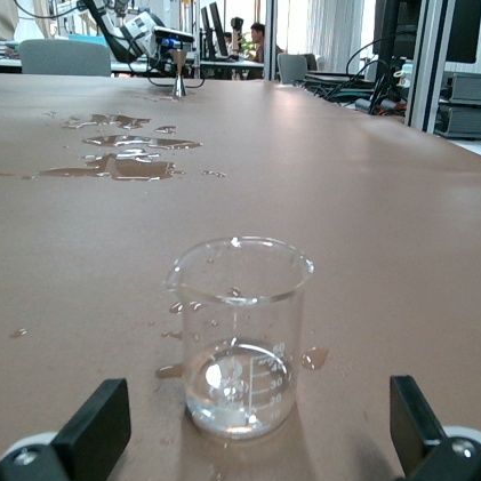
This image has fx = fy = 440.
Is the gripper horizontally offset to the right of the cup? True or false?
true

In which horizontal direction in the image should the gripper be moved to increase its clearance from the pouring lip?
right

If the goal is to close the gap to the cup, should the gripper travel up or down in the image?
up

